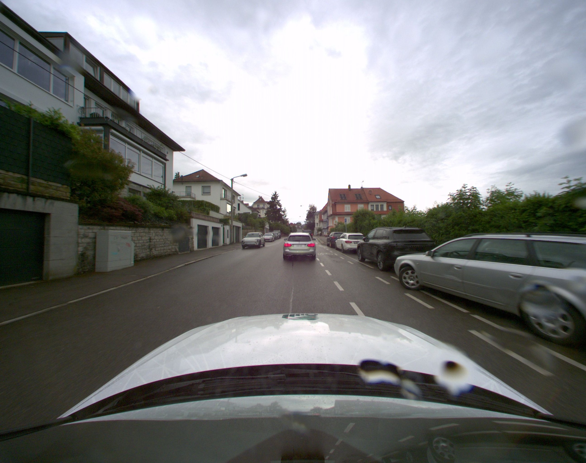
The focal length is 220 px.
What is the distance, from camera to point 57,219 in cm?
760

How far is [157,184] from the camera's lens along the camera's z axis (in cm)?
1832

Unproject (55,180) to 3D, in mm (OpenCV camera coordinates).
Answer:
(-8533, -1748, 7760)

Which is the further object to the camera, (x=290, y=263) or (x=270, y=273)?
(x=290, y=263)

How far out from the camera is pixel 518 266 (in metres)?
3.38

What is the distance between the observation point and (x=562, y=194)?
609cm

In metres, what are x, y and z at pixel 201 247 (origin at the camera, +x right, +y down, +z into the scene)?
(-8.55, 1.51, 19.61)

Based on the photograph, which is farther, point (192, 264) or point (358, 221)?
point (358, 221)

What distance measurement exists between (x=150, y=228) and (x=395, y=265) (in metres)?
12.8

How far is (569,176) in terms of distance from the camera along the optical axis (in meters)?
5.94

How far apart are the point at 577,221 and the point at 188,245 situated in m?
19.0

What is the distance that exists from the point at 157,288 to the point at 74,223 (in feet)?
15.9

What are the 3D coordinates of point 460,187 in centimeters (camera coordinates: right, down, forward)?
(731, -186, 979)

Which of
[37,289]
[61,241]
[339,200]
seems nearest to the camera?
[37,289]

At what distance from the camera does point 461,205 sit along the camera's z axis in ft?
31.2

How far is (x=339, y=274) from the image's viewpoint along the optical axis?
25.3 ft

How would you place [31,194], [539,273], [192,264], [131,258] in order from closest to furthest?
[539,273]
[31,194]
[131,258]
[192,264]

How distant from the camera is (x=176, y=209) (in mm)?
16751

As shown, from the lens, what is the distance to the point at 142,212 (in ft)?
40.3

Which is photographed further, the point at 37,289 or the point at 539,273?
the point at 37,289

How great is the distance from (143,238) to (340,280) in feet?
35.9

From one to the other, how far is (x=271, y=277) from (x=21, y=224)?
7.86 m

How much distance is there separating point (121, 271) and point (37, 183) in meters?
3.88
